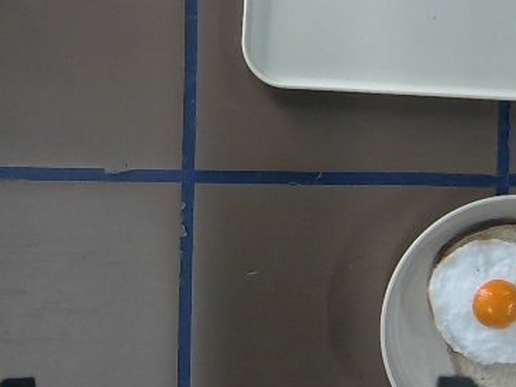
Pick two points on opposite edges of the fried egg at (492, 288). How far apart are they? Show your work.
Actual size ≈ 8.8 cm
Edge pixels: (492, 240), (492, 362)
Size in pixels = 362 − 240 = 122 px
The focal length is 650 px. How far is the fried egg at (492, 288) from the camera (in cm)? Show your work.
Depth = focal length × actual size ÷ size in pixels = 650 × 8.8 ÷ 122 = 46.9 cm
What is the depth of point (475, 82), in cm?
49.7
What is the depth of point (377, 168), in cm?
50.2
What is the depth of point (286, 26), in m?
0.498
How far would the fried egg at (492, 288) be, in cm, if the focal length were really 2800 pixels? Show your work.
Depth = focal length × actual size ÷ size in pixels = 2800 × 8.8 ÷ 122 = 202.0 cm
